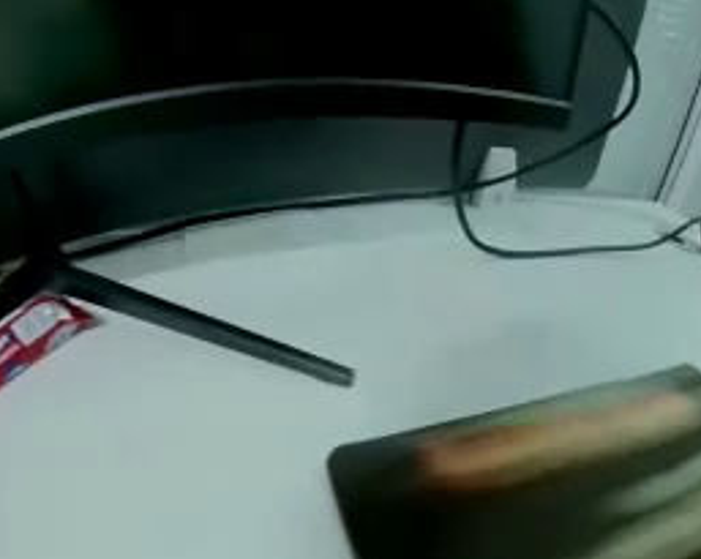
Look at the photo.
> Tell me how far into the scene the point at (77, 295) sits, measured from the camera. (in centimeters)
Roughly 23.7 centimeters
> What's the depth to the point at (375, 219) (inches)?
Roughly 14.6 inches
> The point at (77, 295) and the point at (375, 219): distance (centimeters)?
Roughly 23.5 centimeters
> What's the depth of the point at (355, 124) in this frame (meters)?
Roughly 0.355 meters
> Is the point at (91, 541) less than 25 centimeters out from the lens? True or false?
True
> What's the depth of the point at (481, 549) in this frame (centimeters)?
Roughly 11.9 centimeters
